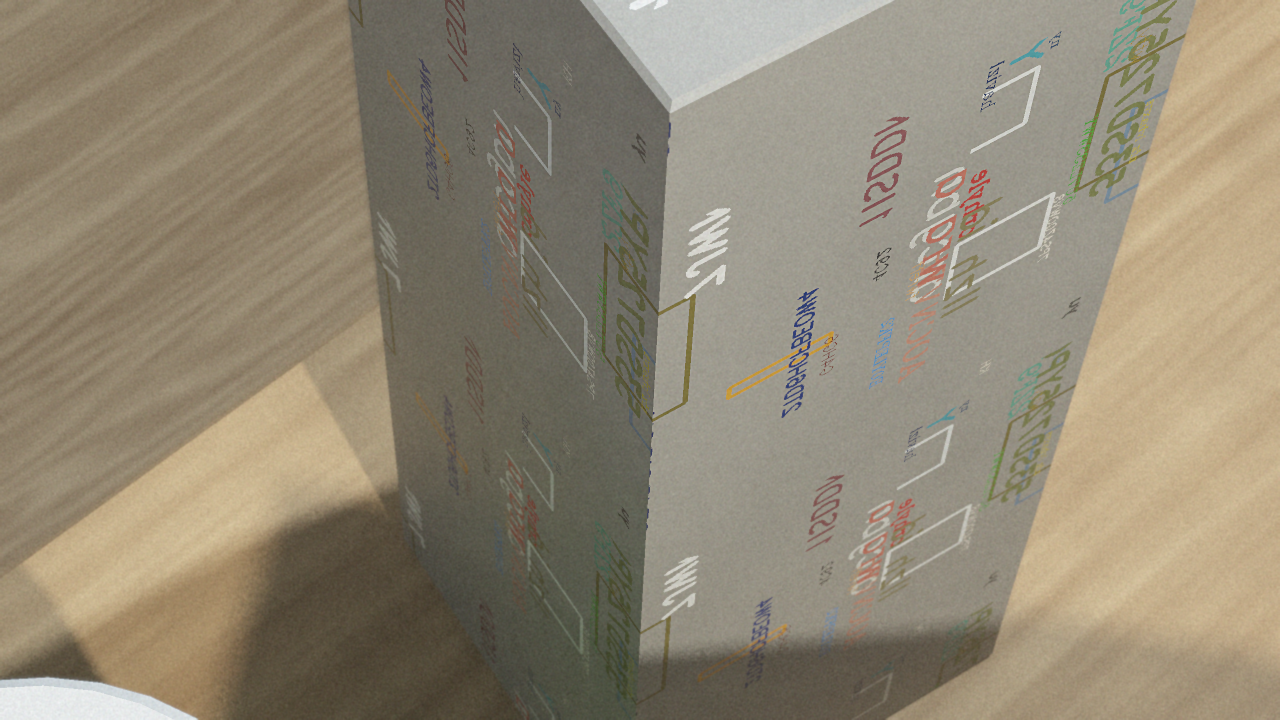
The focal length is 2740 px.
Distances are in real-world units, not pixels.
Work out how far point (397, 453) is from point (889, 497). No need to be exact.
roughly 10 cm
What's the distance to point (543, 246) from the camera position? No need to be exact.
roughly 34 cm
what is distance of point (397, 453) to the camera
No need to be exact.
roughly 46 cm
Which of point (857, 635) or point (83, 197) is the shorter distance from the camera?
point (857, 635)
What's the z-distance of point (471, 409) from the camera? No need to be exact.
roughly 41 cm
Tell me the distance from the camera to point (582, 570). No need to be exact.
roughly 39 cm
Depth to point (889, 497), please. No need to be exact.
roughly 40 cm
